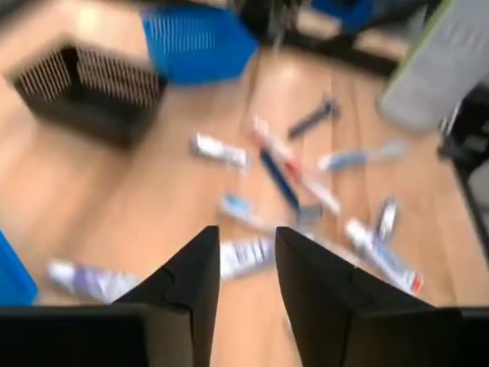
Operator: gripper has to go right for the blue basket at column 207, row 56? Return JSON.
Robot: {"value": false}
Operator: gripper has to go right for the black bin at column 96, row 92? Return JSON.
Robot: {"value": false}
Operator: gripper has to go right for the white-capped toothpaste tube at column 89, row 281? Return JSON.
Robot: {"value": false}
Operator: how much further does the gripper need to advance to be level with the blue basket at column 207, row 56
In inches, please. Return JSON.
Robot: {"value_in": 15.7}
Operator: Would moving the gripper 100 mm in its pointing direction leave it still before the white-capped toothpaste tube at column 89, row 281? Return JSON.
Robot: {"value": true}
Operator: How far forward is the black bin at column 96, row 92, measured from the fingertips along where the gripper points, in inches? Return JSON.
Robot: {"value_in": 14.2}
